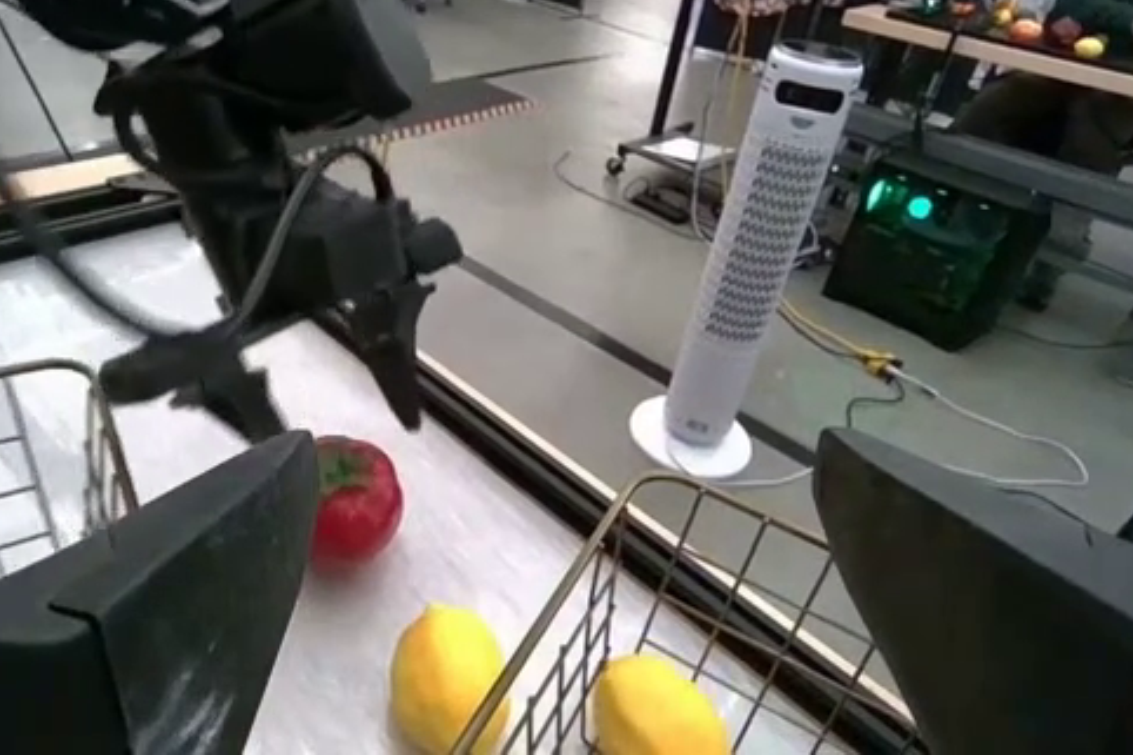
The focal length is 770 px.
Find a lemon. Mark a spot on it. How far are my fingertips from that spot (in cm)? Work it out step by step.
Where the fingertips would meet: pixel (571, 468), depth ≈ 10.9 cm
Lemon: pixel (656, 716), depth ≈ 30.9 cm
Ahead = object depth − fingertip depth = 30.9 − 10.9 = 20.0 cm
Right of the fingertips ≈ 5.4 cm
Down from the fingertips ≈ 13.4 cm
Total distance = √(ahead² + right² + down²) = √(20.0² + 5.4² + 13.4²) = 24.7 cm
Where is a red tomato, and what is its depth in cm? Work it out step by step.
Pixel: (358, 520)
Edge pixels: (356, 562), (362, 442)
Apparent size = √((362 − 356)² + (562 − 442)²) = 120 px
Physical size ≈ 6.2 cm
Depth = focal length × physical size / apparent size = 770 × 6.2 / 120 = 39.8 cm
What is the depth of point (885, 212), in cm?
245.9
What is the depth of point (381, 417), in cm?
53.1
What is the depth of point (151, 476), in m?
0.464
